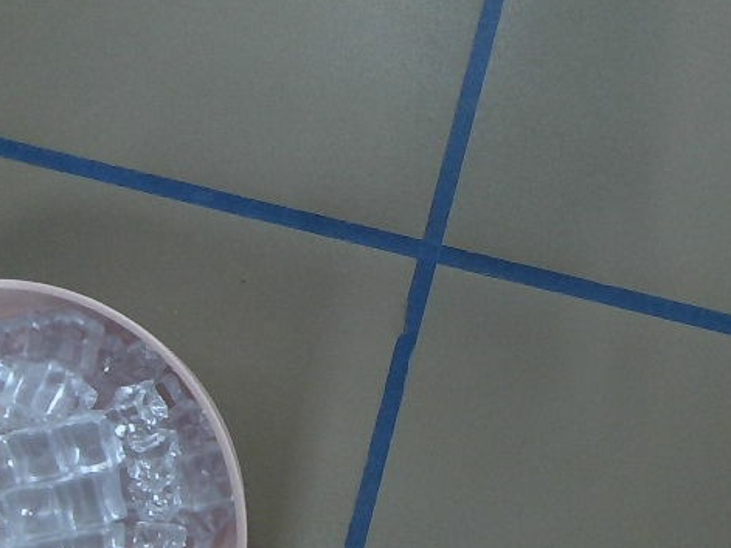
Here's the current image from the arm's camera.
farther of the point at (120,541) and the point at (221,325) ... The point at (221,325)
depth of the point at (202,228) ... 37.4 cm
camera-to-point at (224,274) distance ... 37.2 cm
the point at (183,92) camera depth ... 37.9 cm
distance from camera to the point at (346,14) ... 38.0 cm
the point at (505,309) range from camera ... 36.8 cm
